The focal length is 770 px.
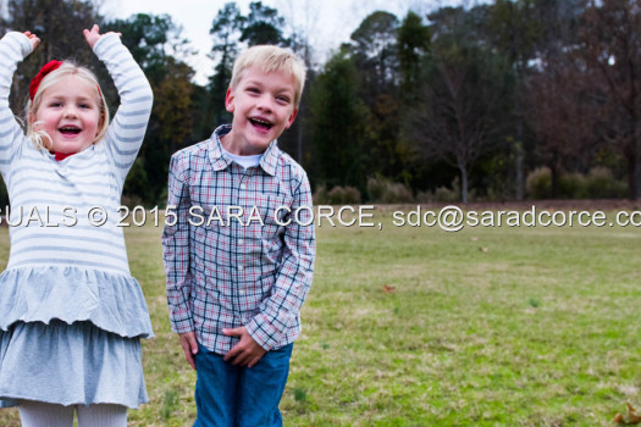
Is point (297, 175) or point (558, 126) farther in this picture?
point (558, 126)

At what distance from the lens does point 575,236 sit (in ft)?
50.7

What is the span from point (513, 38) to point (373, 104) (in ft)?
25.1

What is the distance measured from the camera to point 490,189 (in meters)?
31.9

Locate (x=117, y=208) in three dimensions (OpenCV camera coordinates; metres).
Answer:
(-0.60, -0.02, 2.25)

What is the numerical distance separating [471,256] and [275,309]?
9.18m

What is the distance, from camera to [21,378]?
195 cm

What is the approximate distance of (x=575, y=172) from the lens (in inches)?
1364

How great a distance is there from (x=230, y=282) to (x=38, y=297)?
0.60 m

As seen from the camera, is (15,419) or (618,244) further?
(618,244)

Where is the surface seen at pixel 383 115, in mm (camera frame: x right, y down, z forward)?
(2758, -4423, 35646)

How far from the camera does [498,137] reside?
104 ft

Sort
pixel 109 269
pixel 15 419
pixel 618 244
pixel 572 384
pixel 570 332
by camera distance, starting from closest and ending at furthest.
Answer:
pixel 109 269 → pixel 15 419 → pixel 572 384 → pixel 570 332 → pixel 618 244

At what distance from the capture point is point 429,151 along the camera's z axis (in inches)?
1215

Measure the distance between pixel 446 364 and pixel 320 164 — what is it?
1070 inches

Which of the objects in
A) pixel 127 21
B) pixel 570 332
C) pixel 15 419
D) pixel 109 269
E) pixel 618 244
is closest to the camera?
pixel 109 269

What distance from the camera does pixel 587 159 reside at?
34.6m

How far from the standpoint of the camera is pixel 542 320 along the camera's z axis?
6.15 m

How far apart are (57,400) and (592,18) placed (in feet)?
97.5

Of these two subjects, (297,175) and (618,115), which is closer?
(297,175)

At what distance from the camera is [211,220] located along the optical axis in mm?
2343

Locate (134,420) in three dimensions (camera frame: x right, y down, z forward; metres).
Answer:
(-0.89, 1.00, 3.64)

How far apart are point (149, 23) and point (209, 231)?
87.4 feet
